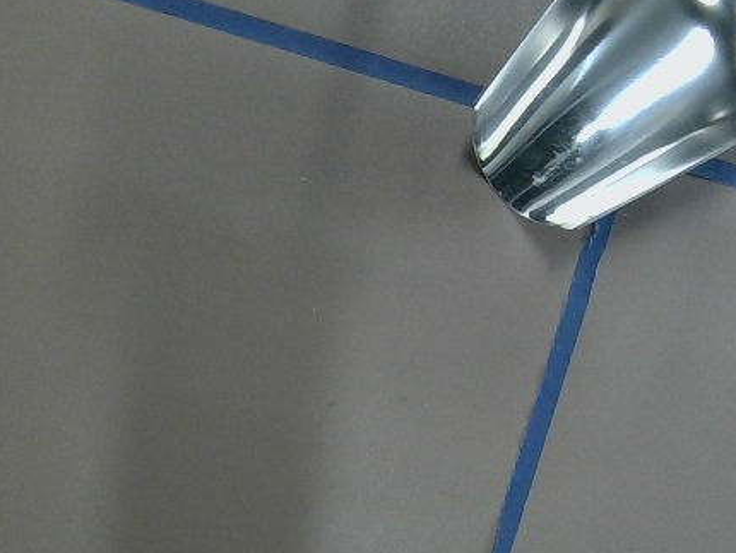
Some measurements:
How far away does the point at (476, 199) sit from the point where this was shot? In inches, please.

13.9 in

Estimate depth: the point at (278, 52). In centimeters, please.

35.7 cm

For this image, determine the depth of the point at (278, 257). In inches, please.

14.1 in

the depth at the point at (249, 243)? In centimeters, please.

35.9 cm

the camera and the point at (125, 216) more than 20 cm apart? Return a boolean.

True

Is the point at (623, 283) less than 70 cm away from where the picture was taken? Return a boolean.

True

